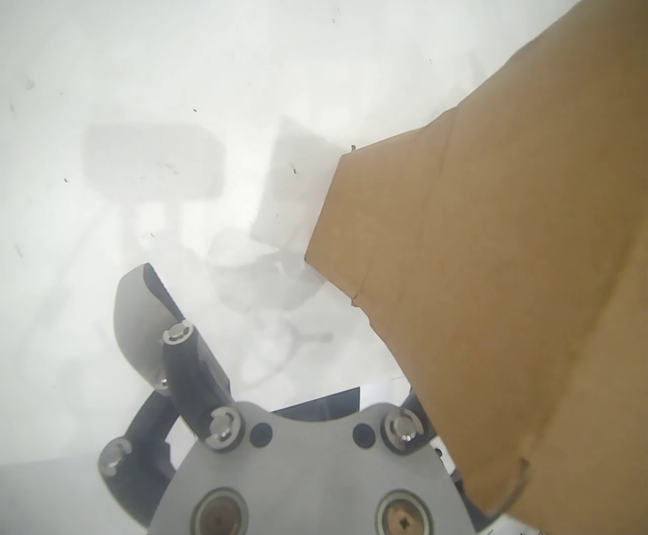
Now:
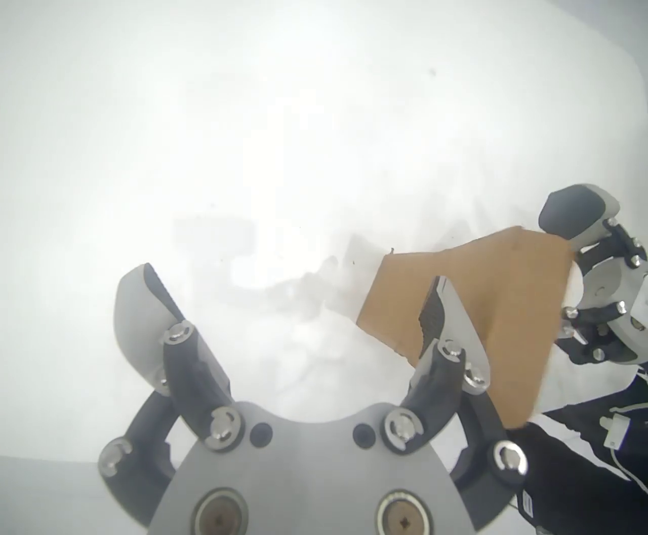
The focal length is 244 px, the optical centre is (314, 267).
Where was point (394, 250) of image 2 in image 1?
[355, 147]
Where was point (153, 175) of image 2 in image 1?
out of view
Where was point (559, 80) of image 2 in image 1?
out of view
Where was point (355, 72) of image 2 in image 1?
out of view
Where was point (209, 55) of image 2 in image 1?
out of view
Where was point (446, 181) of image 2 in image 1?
[431, 37]
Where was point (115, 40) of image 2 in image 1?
out of view
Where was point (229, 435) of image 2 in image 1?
on the gripper
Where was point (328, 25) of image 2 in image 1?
out of view
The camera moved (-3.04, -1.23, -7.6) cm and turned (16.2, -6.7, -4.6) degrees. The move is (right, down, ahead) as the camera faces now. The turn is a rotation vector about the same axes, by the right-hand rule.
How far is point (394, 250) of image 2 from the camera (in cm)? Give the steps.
Same point in image 1: (355, 147)
Lens distortion: small
Corrected for the turn = (355, 147) rotated by (-16.2, 6.7, 4.6) degrees = (387, 226)
Parallax in y = 226 - 250 = -24 px
Pixels from centre = 226 - 267 = -41 px
Depth = (focal length × move down - pixels from centre × move ahead) / parallax = (244 × (-1.23) - (-41) × (-7.6)) / (-24) = (-300.12 - 311.6) / (-24) = -611.72 / (-24) = 25.5 cm
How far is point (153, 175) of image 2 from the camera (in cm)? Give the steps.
Same point in image 1: out of view, so can't triangulate
Depth by eye ≈ 21.0 cm
